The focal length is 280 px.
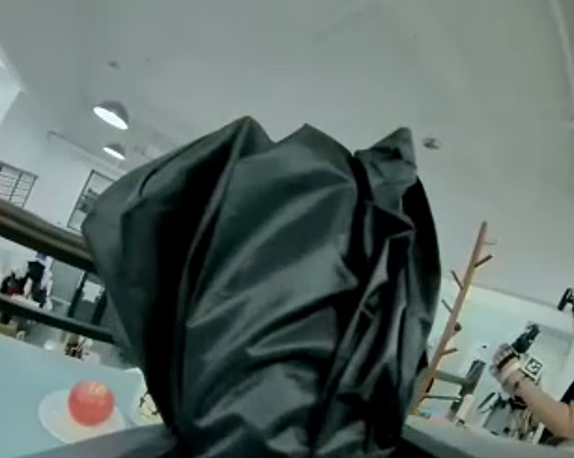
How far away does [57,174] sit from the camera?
527.4 centimetres

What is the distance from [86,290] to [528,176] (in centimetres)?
949.6

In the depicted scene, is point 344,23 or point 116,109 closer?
point 344,23

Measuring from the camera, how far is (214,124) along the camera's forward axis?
525.7cm

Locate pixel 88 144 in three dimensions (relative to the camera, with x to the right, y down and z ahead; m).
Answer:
(-4.447, -2.054, 5.724)

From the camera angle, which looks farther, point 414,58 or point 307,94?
point 307,94

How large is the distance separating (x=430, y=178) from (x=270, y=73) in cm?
277.3

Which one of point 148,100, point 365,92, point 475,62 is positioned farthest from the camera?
point 148,100

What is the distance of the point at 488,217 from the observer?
3.310m

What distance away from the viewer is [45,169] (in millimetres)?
5113

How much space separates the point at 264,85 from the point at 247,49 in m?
0.598

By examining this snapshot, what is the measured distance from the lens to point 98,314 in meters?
6.756

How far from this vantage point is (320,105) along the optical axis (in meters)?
3.911

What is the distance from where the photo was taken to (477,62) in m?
2.186

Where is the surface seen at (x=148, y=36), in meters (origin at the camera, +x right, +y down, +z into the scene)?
(-1.839, -2.681, 3.385)

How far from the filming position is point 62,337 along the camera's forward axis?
456.3 cm

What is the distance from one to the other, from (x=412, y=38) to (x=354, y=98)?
118.5 cm

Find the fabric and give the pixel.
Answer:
(279,296)
